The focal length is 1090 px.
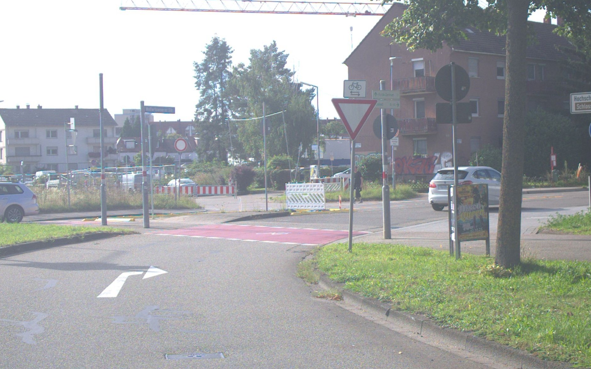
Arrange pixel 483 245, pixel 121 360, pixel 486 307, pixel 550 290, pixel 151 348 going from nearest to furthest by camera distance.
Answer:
1. pixel 121 360
2. pixel 151 348
3. pixel 486 307
4. pixel 550 290
5. pixel 483 245

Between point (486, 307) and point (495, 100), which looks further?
point (495, 100)

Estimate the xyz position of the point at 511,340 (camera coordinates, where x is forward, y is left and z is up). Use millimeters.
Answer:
(8942, -1775, -1274)

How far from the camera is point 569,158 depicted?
73153 millimetres

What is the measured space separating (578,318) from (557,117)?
2621 inches

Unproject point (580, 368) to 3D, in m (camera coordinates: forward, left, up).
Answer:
(7.75, -2.03, -1.30)

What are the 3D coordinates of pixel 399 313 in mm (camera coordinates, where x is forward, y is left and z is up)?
(10995, -1054, -1292)

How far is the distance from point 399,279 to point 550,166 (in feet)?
201

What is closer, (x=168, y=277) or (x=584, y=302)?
(x=584, y=302)

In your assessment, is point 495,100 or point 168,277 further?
point 495,100

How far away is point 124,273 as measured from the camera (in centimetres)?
1686

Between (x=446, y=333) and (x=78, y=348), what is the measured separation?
3.29m

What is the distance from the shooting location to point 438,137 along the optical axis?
75455 millimetres

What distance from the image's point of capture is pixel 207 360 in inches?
356

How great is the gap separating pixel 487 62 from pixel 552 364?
70.1 m

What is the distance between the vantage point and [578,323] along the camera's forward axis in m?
9.92

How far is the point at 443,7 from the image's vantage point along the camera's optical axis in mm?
16770

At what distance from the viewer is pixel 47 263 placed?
1910cm

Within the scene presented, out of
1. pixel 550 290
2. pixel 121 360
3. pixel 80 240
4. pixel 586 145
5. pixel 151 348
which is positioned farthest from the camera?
pixel 586 145

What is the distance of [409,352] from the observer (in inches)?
367

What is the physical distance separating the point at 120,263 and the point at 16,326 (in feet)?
25.8

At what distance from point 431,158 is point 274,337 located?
66.7 m

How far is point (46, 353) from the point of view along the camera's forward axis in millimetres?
9429
